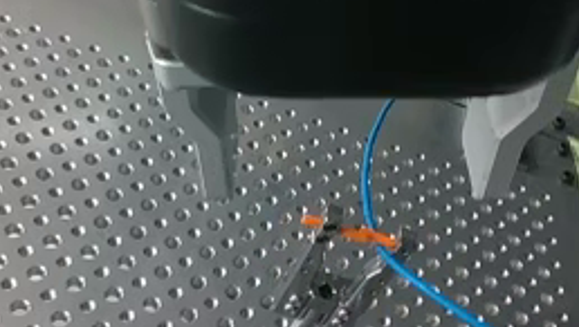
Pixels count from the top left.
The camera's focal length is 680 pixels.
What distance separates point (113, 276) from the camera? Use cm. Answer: It's roughly 36.5 centimetres from the lens.
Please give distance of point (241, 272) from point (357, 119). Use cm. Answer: About 16.2 centimetres, straight-line.
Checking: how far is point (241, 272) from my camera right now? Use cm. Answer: The depth is 38.8 centimetres.
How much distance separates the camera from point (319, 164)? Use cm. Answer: It's 45.7 centimetres away.
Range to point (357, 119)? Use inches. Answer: Its depth is about 19.5 inches.
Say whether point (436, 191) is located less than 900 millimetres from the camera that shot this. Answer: yes
